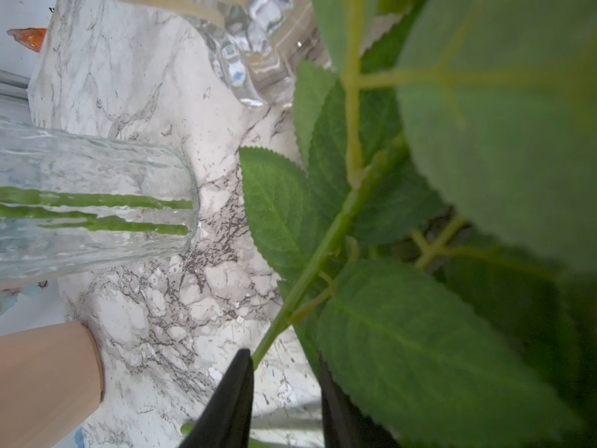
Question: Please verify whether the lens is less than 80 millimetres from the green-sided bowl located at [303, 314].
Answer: Not visible

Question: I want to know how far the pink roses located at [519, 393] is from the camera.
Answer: No pink roses visible

Question: Seen from the camera, which is farther off, the table located at [160, 302] or the surface at [325, 350]?
Answer: The table located at [160, 302]

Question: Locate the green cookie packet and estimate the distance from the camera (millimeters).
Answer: No green cookie packet visible

